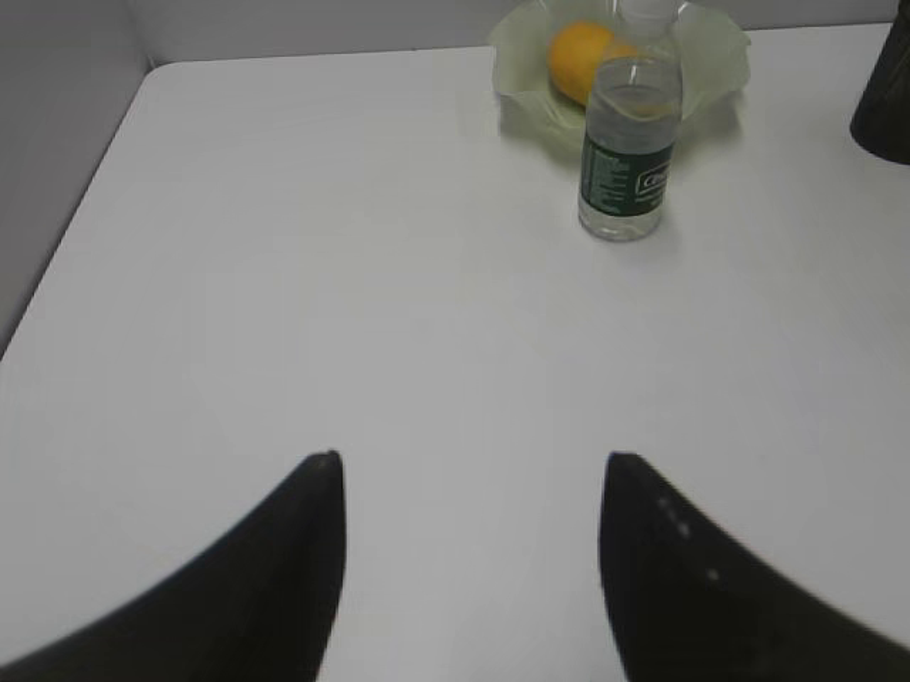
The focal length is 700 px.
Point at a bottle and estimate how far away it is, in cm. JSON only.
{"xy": [633, 117], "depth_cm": 42.8}
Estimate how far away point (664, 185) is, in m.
0.480
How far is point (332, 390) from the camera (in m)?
0.426
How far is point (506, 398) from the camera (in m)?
0.415
